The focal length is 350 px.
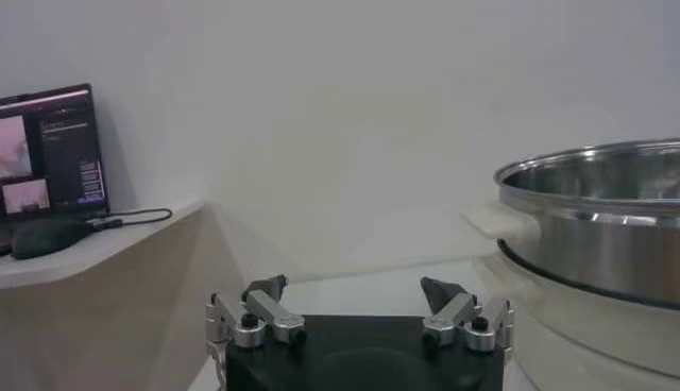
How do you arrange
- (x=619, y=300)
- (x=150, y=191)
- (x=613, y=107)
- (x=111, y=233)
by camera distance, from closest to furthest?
(x=619, y=300), (x=111, y=233), (x=613, y=107), (x=150, y=191)

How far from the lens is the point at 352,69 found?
0.640 metres

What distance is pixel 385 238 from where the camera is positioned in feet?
2.259

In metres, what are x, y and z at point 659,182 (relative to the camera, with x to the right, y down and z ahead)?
(0.377, -0.023, 0.411)

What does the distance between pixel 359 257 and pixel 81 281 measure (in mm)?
593

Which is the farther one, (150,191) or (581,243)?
(150,191)

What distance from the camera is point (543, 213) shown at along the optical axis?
28.2 cm

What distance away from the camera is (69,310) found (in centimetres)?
75.4

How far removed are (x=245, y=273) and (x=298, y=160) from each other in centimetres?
25.6

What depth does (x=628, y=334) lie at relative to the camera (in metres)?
0.245

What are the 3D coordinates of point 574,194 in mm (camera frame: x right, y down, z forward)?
(286, -8, 425)

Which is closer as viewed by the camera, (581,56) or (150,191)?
(581,56)

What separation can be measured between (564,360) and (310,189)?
485mm

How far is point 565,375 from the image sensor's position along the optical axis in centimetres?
29.8

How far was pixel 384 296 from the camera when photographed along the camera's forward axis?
0.613m

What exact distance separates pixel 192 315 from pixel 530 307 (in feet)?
2.185

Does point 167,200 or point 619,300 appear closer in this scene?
point 619,300

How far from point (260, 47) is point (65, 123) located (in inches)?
15.49

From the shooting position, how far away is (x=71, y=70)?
665 millimetres

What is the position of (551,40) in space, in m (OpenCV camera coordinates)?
(0.372, -0.281, 0.610)

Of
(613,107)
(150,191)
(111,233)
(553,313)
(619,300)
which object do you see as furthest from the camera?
(150,191)

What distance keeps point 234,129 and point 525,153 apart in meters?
0.547

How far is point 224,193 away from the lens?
2.269ft
